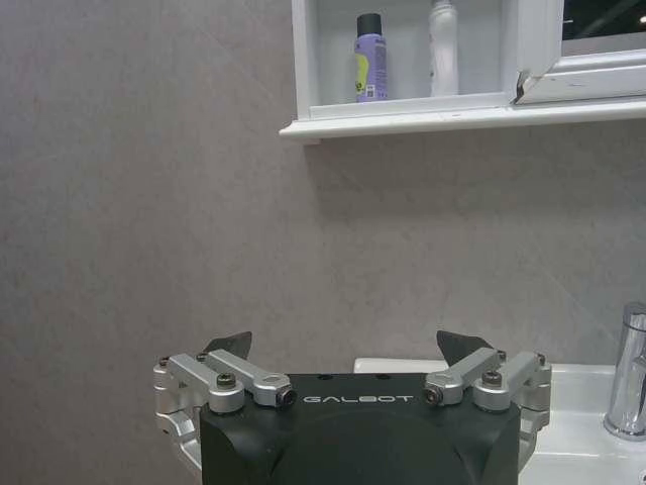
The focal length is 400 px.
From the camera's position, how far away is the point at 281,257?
69.5cm

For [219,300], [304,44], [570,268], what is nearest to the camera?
[304,44]

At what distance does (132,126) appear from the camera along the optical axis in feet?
2.31

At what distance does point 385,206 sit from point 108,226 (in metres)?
0.52

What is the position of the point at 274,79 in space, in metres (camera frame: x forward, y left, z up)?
(0.644, 0.082, 0.272)

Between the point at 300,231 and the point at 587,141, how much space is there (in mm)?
455

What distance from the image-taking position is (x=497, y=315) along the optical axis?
0.64 meters

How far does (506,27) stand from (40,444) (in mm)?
1208

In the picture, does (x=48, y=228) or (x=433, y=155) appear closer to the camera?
(x=433, y=155)

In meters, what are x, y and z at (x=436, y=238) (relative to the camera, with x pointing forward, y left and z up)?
(0.639, -0.180, 0.014)

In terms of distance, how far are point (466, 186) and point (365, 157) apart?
16.3cm

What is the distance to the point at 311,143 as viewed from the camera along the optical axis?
0.65 meters

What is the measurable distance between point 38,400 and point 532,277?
102.5 centimetres

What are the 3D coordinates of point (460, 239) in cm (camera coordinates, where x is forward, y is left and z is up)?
(63.2, -21.7, 1.2)

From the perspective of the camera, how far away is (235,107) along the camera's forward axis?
664 mm

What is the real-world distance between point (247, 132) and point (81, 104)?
322 mm

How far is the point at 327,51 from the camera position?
0.61 m

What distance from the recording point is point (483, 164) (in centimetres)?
60.6

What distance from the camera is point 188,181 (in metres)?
0.70

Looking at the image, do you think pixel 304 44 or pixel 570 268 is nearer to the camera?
pixel 304 44

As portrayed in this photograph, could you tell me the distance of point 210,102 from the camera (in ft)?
2.20

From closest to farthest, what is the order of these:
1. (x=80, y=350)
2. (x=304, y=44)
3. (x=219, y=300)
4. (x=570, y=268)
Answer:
(x=304, y=44) < (x=570, y=268) < (x=219, y=300) < (x=80, y=350)

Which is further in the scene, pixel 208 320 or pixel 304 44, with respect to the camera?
pixel 208 320
